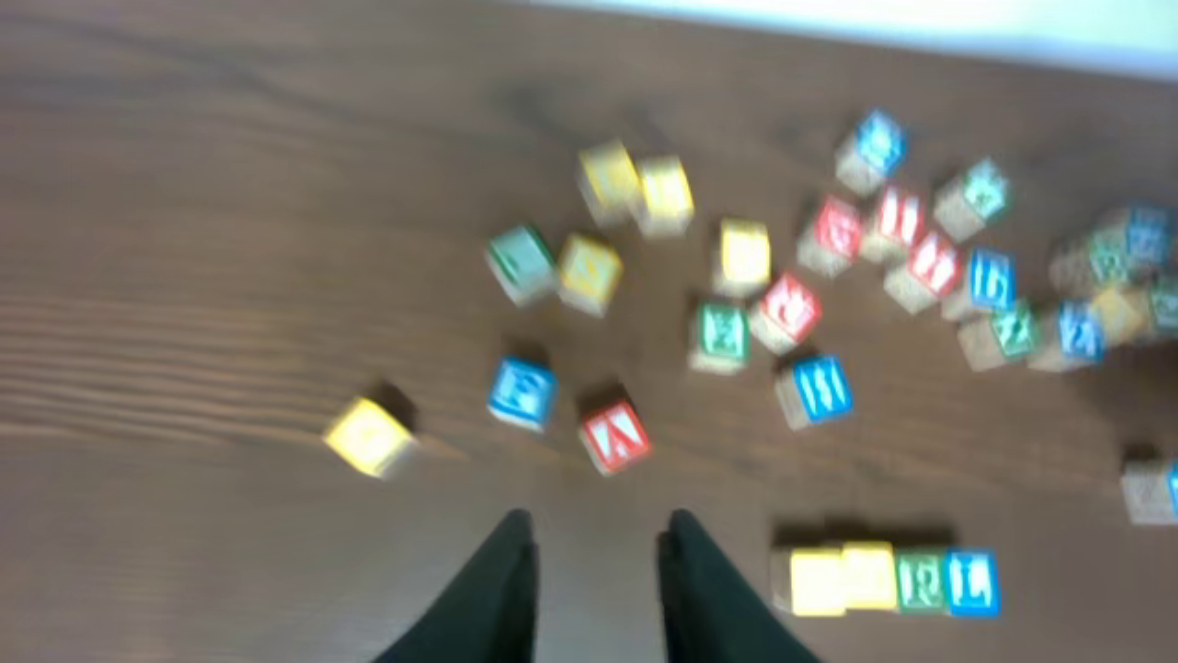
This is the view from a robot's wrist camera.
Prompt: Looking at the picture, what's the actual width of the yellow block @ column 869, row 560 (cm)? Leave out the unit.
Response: 2.9

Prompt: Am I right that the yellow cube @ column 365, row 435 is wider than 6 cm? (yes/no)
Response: No

